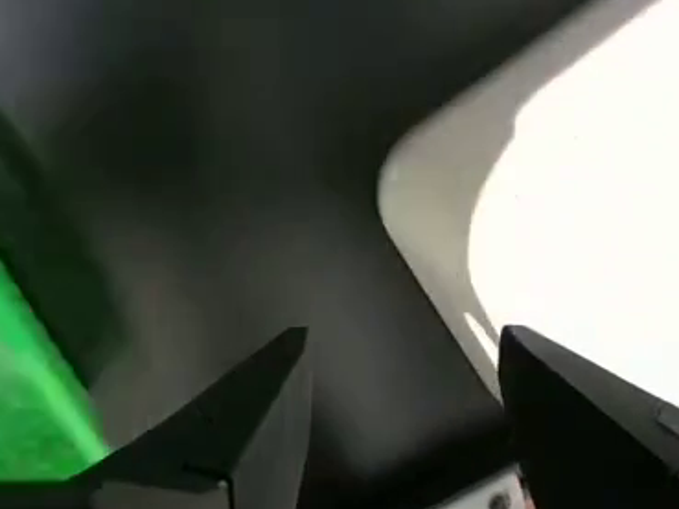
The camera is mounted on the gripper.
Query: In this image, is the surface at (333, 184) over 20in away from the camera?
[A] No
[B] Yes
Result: A
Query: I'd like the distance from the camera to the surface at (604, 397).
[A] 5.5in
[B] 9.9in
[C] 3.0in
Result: C
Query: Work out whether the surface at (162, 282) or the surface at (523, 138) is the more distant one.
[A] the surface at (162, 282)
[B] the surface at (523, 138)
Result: A
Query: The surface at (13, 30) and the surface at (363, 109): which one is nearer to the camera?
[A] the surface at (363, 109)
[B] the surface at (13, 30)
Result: B
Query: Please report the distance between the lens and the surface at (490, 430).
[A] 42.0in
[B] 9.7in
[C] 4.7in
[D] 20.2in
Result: B
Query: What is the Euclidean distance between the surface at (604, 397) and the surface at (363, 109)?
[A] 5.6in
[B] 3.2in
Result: A
